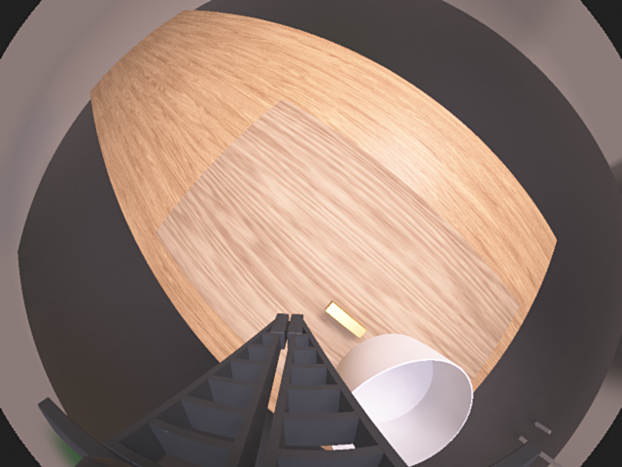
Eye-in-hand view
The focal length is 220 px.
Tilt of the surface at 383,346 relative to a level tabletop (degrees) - 89°
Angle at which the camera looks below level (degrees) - 79°
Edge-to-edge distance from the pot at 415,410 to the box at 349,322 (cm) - 1.2 centimeters
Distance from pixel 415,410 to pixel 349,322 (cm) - 18.7 centimeters
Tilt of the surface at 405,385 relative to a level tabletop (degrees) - 0°
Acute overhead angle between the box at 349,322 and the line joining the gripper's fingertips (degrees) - 40°
